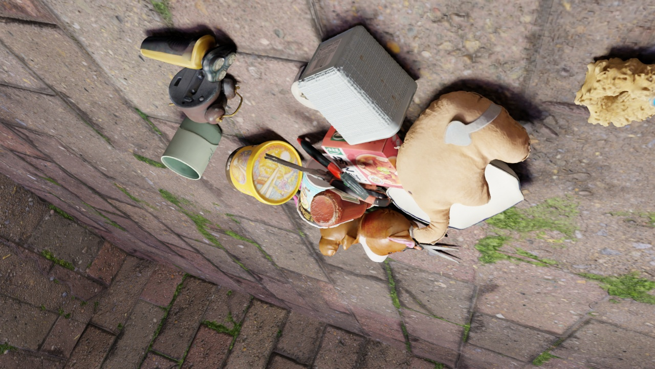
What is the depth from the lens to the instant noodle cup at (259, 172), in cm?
90.1
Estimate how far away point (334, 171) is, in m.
0.723
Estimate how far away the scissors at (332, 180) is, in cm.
77.3
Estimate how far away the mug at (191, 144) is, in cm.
92.7
